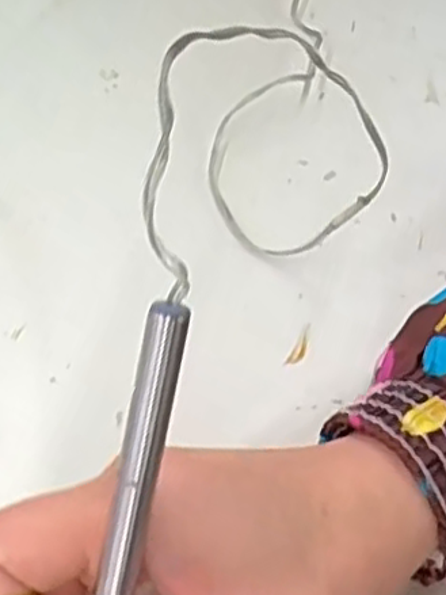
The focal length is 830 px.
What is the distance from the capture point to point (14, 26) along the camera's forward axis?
0.461 m

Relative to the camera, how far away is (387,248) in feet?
1.159

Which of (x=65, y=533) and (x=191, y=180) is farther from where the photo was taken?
(x=191, y=180)

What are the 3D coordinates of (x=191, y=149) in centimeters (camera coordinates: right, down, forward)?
(-1.5, -7.0, 39.6)

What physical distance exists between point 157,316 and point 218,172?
0.221 metres

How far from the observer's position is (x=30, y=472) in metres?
0.287

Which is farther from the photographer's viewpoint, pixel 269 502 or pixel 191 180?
pixel 191 180

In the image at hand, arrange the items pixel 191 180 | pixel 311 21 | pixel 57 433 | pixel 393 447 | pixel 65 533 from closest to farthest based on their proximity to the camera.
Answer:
pixel 65 533 < pixel 393 447 < pixel 57 433 < pixel 191 180 < pixel 311 21

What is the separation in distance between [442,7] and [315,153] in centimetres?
16.1

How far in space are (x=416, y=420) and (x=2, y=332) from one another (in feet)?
0.535

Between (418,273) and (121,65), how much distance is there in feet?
0.648

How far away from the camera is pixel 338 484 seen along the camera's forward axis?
21.6 cm

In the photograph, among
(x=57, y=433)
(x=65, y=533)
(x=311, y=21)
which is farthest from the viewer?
(x=311, y=21)

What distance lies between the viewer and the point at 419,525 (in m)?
0.221

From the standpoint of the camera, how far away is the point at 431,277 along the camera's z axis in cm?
34.6

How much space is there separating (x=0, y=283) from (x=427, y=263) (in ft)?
0.575

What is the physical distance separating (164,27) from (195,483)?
1.124 feet

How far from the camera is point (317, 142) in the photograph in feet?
1.299

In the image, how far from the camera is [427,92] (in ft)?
1.406

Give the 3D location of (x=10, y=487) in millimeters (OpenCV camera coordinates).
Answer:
(-70, 63, 283)

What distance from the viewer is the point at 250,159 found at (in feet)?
1.271

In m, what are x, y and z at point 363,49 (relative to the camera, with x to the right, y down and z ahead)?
(0.078, -0.137, 0.453)

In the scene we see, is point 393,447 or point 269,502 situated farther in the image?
point 393,447
